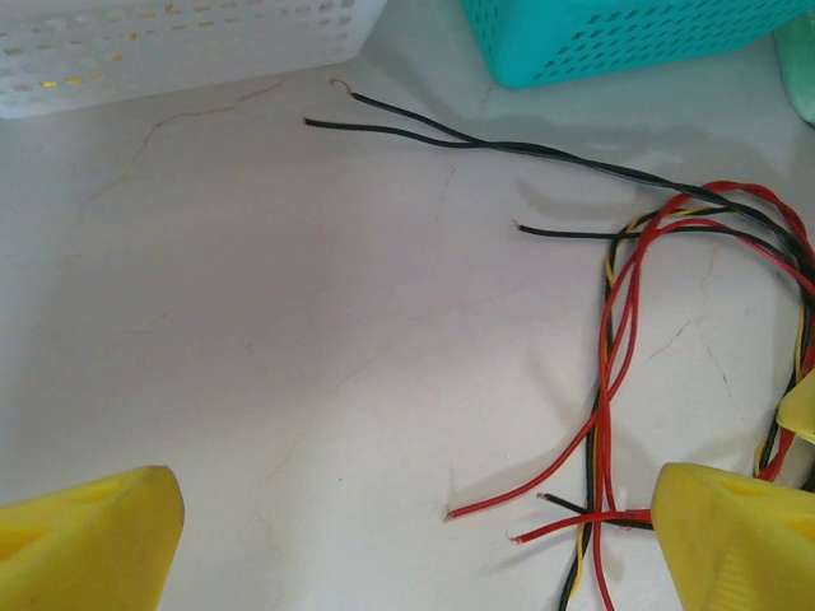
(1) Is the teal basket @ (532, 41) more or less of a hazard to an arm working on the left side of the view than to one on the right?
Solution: Less
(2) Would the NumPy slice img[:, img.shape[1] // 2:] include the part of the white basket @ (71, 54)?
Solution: No
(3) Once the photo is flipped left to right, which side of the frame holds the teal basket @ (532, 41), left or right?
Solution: Left
